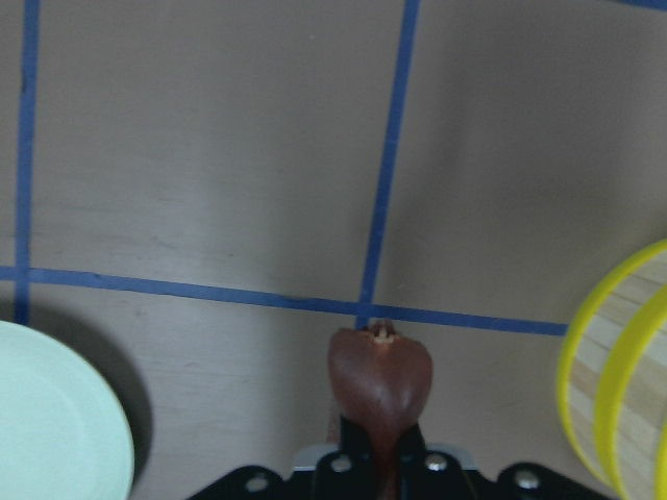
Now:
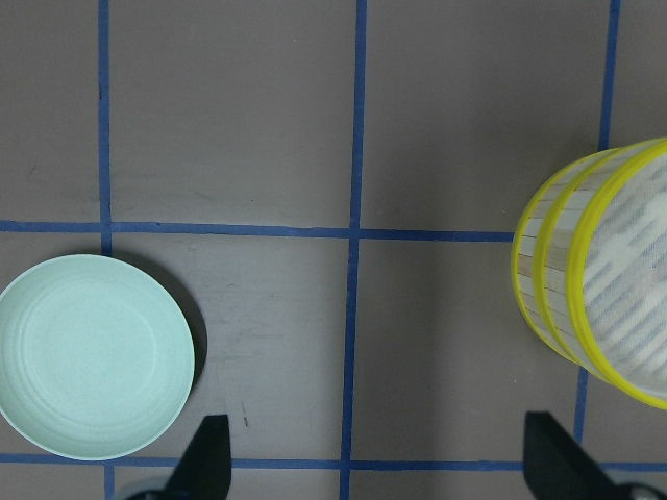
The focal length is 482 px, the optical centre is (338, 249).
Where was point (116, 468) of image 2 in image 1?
out of view
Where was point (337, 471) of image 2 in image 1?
out of view
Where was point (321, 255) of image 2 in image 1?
[317, 334]
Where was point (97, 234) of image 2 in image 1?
[9, 283]
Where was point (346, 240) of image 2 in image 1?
[352, 317]
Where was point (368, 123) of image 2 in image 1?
[398, 166]
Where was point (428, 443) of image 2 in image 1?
out of view
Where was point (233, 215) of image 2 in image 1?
[203, 272]
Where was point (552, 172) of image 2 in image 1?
[627, 253]
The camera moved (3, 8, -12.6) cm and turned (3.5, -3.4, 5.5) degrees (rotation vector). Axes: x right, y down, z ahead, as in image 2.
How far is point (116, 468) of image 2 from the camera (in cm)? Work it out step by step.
Match in image 1: out of view, so can't triangulate
Depth ≈ 49.9 cm
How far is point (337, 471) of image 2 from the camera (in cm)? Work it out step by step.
Match in image 1: out of view, so can't triangulate
Depth ≈ 50.6 cm
